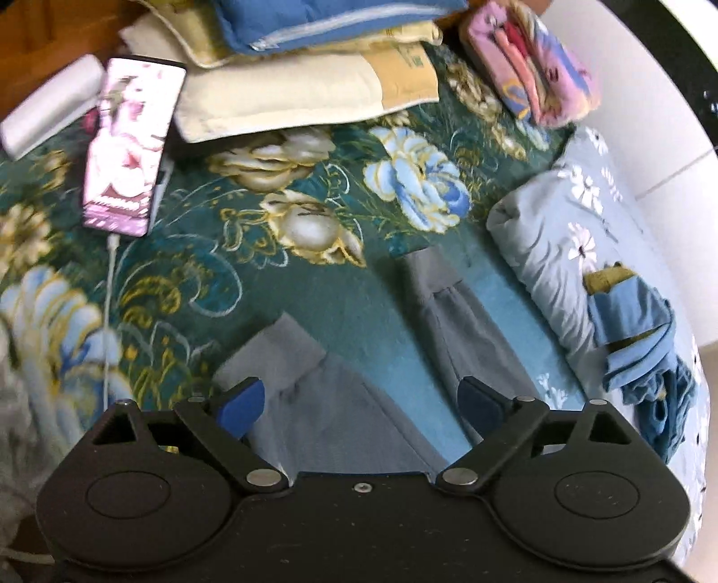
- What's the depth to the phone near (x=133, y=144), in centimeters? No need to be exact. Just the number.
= 20
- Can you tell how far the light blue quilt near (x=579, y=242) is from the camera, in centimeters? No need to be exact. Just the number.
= 56
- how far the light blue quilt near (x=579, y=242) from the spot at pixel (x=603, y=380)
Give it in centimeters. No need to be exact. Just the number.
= 27
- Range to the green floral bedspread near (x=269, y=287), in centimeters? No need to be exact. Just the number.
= 33
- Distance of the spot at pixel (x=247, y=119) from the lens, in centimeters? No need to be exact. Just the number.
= 26
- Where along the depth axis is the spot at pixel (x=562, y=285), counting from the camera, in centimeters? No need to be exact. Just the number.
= 46
